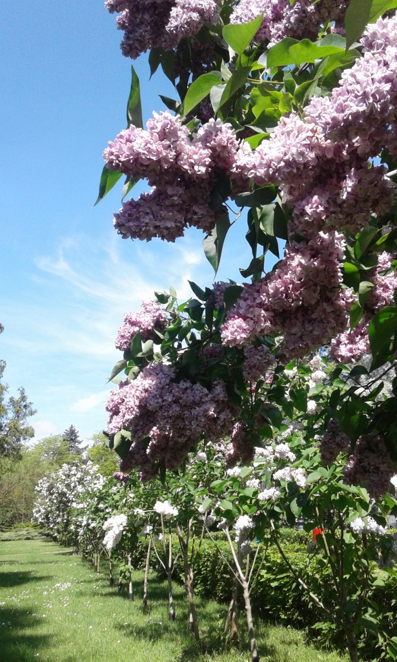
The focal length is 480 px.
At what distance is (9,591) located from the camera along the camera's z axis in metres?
12.8

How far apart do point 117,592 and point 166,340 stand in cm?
1180

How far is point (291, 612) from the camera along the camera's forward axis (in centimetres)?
710

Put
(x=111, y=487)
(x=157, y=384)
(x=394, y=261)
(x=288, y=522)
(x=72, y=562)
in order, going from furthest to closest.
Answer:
(x=72, y=562)
(x=111, y=487)
(x=288, y=522)
(x=157, y=384)
(x=394, y=261)

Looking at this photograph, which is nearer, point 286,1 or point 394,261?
point 394,261

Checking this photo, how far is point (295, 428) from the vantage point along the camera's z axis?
4.25 meters

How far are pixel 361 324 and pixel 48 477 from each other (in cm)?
3130

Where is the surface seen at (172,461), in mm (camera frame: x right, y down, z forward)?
(-94, 463, 1682)

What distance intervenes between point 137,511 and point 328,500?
4891mm

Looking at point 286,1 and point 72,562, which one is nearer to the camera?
point 286,1

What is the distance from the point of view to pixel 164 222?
3.85ft

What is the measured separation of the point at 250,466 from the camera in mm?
4477

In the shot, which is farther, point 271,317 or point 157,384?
point 157,384

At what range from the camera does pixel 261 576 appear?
7695mm

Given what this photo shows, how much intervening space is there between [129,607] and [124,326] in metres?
9.27

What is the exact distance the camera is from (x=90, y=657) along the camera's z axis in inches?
244

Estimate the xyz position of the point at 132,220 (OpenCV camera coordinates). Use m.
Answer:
(-0.16, -0.27, 1.18)

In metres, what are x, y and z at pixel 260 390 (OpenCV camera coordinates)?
(0.27, 0.26, 2.09)

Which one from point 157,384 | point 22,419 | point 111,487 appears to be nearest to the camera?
point 157,384

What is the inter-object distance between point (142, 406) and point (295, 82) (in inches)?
42.9

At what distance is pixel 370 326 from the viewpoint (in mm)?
1226

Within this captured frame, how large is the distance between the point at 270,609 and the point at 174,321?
724cm

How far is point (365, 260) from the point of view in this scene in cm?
133
